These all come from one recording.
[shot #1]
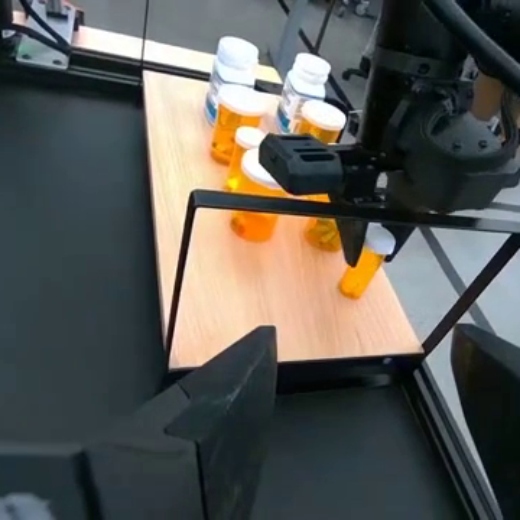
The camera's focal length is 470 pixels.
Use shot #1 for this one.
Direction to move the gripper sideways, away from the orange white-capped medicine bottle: left.
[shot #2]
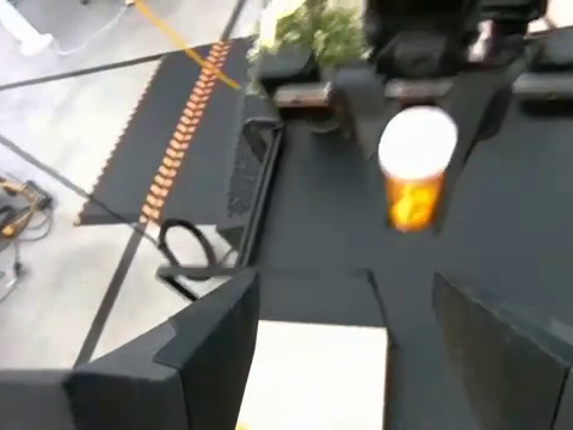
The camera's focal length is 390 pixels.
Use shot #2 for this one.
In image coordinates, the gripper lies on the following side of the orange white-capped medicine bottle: left.
